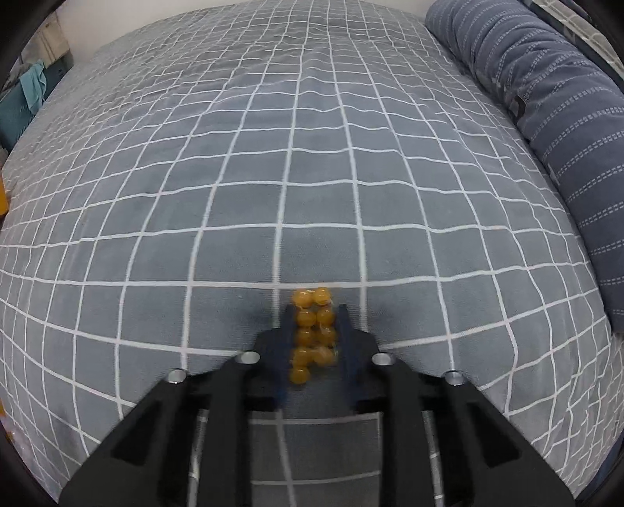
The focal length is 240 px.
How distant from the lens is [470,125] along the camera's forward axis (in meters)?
0.235

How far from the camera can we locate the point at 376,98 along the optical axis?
23.1cm

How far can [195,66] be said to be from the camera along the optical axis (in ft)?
0.873

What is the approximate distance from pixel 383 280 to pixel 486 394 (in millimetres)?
101

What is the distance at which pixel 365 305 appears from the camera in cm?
12.3

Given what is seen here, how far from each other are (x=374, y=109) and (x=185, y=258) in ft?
0.749

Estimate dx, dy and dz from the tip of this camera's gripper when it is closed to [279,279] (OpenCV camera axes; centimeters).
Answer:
(-2.2, -2.3, -0.2)

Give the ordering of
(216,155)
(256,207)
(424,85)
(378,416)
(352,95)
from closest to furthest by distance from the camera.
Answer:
(378,416), (256,207), (216,155), (352,95), (424,85)

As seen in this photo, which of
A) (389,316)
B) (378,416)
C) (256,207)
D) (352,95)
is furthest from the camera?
(352,95)

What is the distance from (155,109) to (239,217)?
9.14 inches

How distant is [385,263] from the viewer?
135 mm

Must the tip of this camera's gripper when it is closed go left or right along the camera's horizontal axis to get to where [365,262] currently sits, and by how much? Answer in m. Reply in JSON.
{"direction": "right", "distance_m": 0.025}

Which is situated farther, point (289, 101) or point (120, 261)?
point (289, 101)

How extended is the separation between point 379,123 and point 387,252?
14.4cm

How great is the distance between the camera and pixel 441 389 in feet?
0.202

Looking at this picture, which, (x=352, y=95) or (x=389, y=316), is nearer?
(x=389, y=316)

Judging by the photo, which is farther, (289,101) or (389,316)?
(289,101)

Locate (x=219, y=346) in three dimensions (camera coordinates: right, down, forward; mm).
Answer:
(-50, 47, 108)

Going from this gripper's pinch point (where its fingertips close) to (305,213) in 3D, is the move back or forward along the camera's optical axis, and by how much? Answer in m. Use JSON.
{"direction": "forward", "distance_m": 0.019}

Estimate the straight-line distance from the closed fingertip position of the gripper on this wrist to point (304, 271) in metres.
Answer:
0.028

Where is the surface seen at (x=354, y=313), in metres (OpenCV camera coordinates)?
(0.019, 0.031, 0.121)

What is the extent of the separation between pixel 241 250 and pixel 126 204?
4.51 inches

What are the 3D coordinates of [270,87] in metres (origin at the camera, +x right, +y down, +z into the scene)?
(-0.057, -0.198, 0.231)

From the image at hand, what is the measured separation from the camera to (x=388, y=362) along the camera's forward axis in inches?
2.93

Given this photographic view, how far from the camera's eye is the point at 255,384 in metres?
0.066

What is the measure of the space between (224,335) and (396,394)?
0.087 meters

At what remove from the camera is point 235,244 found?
0.439 ft
